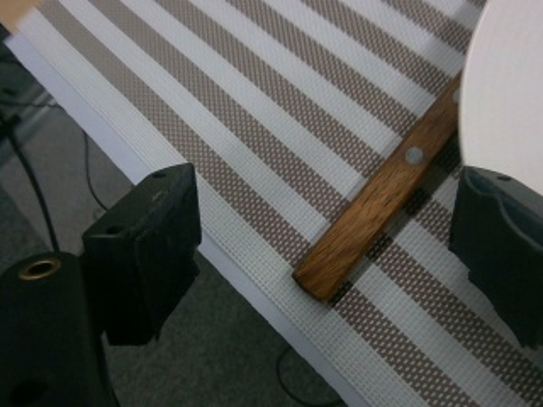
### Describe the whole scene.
A brown-and-white striped woven mat covers a surface, and a wooden handle with metal rivets lies on it, partly hidden by a round white object. Black gripper parts show at the left and right edges. Beyond the edge of the surface there is a dark grey floor with some black cables.

### I'm wondering how far the wooden handle @ (379, 199) is from the spot at (50, 27). Give it in inches. No need to be exact.
About 8 inches.

### Tell me if the spot at (421, 134) is nearer to the camera than 10 inches. Write 1 for yes and 0 for no.
1

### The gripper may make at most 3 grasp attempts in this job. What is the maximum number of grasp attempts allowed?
At most 3 grasp attempts are allowed.

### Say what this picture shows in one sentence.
A wooden handle sticks out from under a round white object on a striped woven mat, with dark gripper fingers at the sides.

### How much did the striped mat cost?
The photo doesn't show what the mat cost, so I can't tell.

### Range to the spot at (195, 238) (inches)? No need to be exact.
About 4 inches.

### How far is the wooden handle @ (379, 199) from where the picture was taken (inches)? No need to be exact.
About 5 inches.

